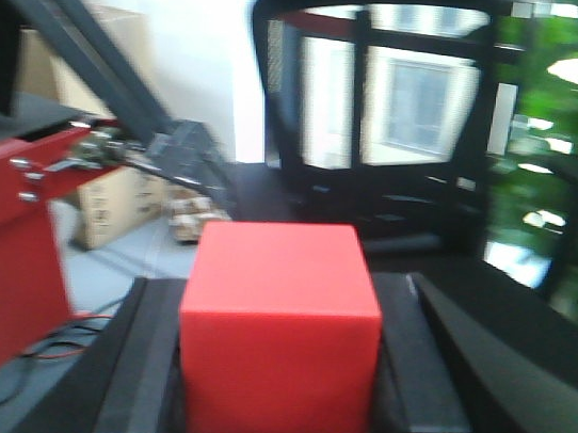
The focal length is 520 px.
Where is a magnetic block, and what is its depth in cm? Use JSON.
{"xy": [278, 329], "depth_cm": 8.2}
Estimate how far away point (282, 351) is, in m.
0.084
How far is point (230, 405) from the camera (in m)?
0.087
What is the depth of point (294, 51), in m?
1.006
